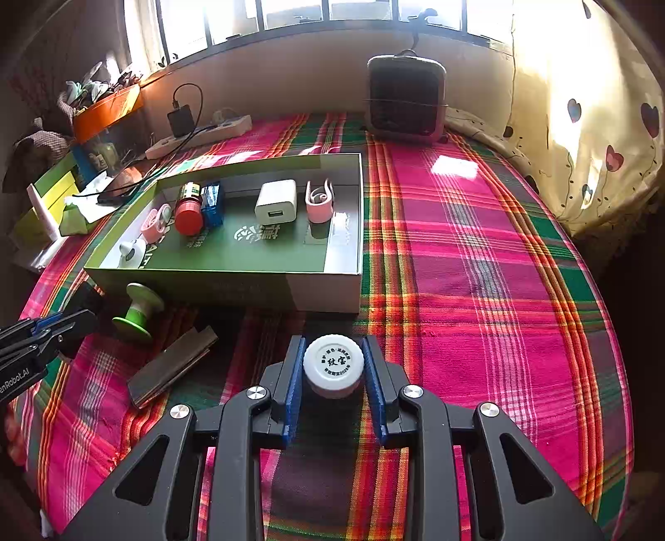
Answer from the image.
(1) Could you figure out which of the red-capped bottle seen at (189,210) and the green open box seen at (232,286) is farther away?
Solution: the red-capped bottle
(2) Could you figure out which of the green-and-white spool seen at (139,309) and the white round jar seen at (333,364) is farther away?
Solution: the green-and-white spool
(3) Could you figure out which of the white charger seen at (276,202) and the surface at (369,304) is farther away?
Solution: the white charger seen at (276,202)
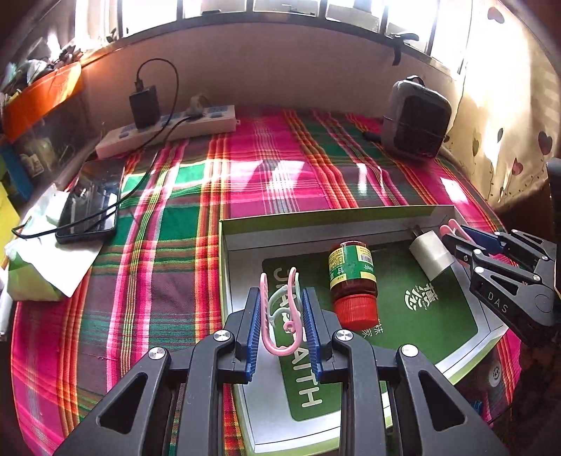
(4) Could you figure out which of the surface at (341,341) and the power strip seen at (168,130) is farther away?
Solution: the power strip seen at (168,130)
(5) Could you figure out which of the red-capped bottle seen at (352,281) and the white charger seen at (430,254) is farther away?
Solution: the white charger
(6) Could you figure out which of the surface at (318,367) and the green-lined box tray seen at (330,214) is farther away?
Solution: the green-lined box tray seen at (330,214)
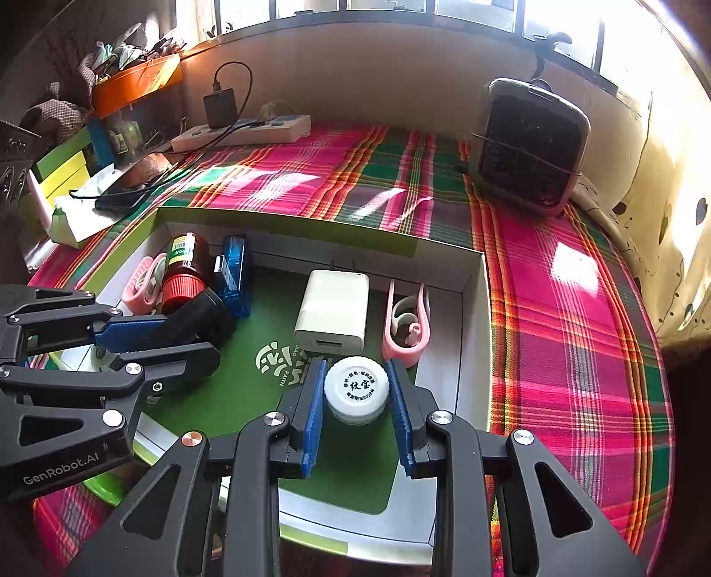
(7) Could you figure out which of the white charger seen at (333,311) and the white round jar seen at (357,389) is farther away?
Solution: the white charger
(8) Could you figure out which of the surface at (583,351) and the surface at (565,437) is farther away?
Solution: the surface at (583,351)
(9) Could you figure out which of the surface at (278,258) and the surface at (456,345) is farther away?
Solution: the surface at (278,258)
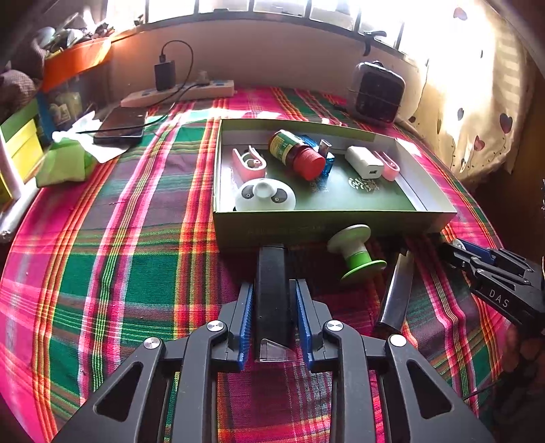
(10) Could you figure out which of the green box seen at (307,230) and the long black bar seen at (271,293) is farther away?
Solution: the green box
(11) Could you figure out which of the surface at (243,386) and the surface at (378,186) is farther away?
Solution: the surface at (378,186)
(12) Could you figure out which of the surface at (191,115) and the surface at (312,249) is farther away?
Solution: the surface at (191,115)
